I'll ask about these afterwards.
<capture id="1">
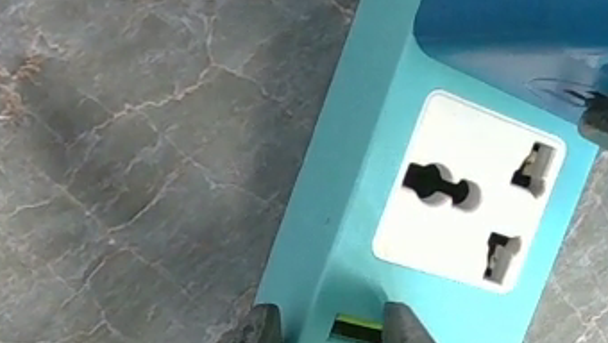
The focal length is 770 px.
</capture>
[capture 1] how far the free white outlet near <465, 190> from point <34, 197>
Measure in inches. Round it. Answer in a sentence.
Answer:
The real-world distance between the free white outlet near <465, 190> and point <34, 197> is approximately 3 inches.
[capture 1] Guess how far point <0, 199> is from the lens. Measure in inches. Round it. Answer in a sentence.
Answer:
The photo places point <0, 199> at a depth of 6 inches.
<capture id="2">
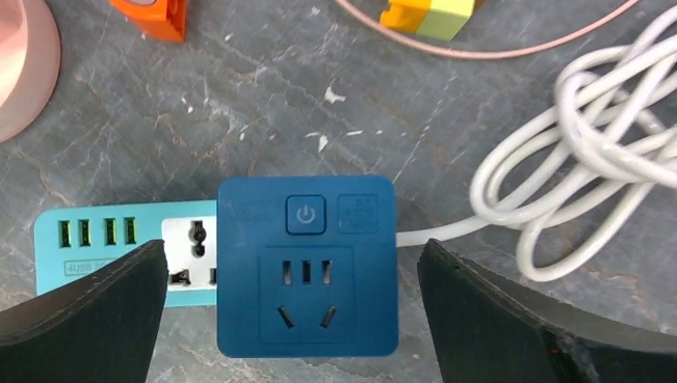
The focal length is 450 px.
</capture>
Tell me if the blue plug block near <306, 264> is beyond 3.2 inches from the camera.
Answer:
Yes.
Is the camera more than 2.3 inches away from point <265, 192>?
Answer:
Yes.
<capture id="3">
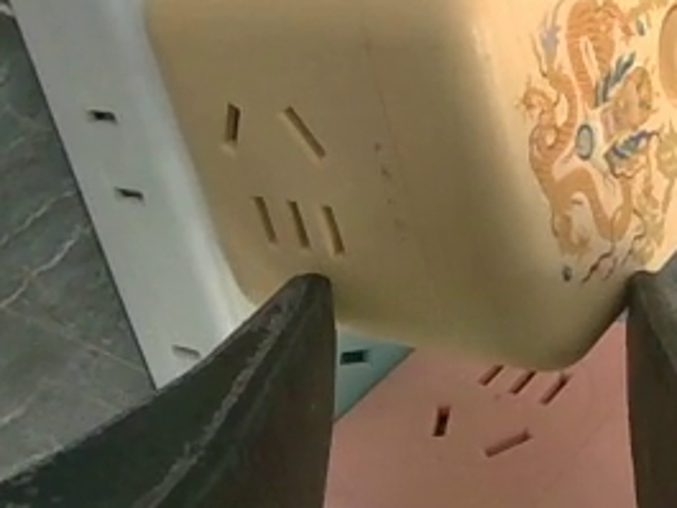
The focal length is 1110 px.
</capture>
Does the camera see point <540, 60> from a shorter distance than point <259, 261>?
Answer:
Yes.
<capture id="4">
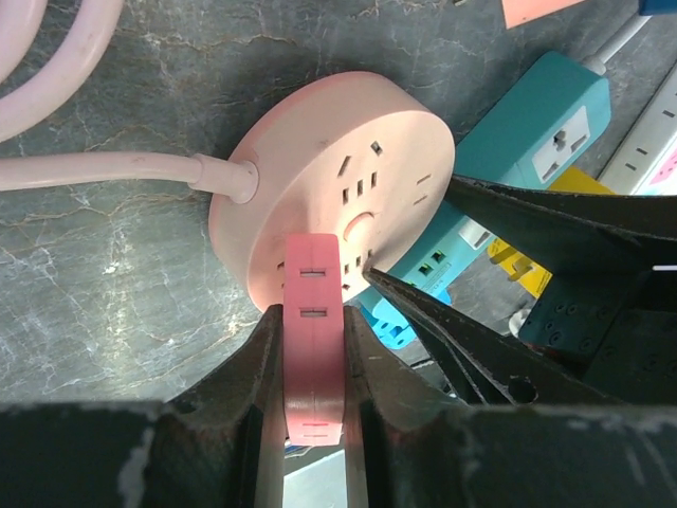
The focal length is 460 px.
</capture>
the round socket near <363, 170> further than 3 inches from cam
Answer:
Yes.
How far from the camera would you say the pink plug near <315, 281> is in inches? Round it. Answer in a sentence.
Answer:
The photo places the pink plug near <315, 281> at a depth of 5 inches.
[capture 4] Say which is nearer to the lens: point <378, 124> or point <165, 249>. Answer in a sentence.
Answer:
Depth-wise, of point <378, 124> and point <165, 249>, the nearer is point <378, 124>.
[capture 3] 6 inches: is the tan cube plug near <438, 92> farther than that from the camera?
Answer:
No.
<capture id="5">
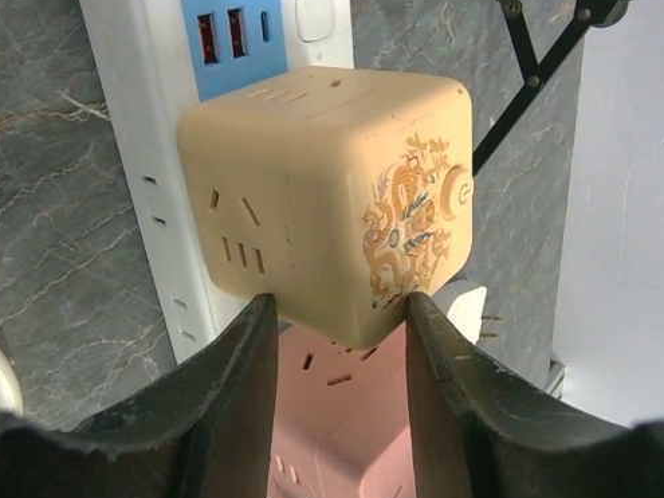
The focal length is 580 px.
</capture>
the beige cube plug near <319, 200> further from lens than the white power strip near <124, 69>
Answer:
No.
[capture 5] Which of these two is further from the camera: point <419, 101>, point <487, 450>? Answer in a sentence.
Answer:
Checking point <419, 101> against point <487, 450>, the farther from the camera turns out to be point <419, 101>.
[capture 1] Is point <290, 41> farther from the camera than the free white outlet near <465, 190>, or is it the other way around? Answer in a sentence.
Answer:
Between point <290, 41> and the free white outlet near <465, 190>, the object deeper in the scene is point <290, 41>.
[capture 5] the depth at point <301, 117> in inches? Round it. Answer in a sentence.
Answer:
The camera's distance to point <301, 117> comes out to 5 inches.
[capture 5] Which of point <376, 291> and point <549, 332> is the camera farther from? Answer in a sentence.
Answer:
Given point <376, 291> and point <549, 332>, the farther one from the lens is point <549, 332>.
